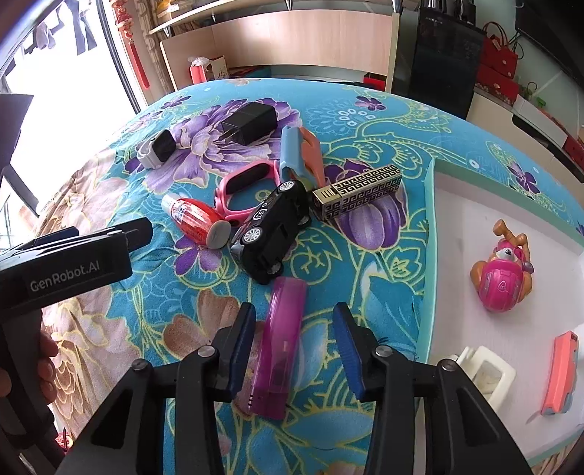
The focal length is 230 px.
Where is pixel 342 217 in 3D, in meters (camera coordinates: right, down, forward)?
(0.038, -0.015, 0.168)

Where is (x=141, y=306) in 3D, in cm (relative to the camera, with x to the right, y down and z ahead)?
(-10.5, 4.7, 12.9)

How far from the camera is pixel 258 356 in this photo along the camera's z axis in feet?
0.358

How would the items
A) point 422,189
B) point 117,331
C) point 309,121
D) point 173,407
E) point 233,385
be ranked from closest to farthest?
point 233,385 < point 173,407 < point 117,331 < point 422,189 < point 309,121

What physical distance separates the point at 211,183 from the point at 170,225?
5.3 cm

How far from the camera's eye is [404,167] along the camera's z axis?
0.193 metres

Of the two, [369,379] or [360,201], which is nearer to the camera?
[369,379]

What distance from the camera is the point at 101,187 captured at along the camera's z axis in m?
0.220

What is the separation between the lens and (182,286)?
0.450 feet

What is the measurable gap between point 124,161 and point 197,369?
311 mm

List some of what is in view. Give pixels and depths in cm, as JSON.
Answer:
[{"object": "purple case", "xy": [280, 344], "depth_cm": 10.9}, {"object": "white tray", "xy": [464, 225], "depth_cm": 14.8}]

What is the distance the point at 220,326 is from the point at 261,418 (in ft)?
0.194

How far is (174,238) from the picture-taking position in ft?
0.532

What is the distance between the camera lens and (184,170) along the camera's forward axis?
214 millimetres

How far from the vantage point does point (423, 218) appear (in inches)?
6.29

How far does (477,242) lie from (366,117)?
0.189m

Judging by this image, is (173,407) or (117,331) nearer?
(173,407)

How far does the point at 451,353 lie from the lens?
0.098 metres
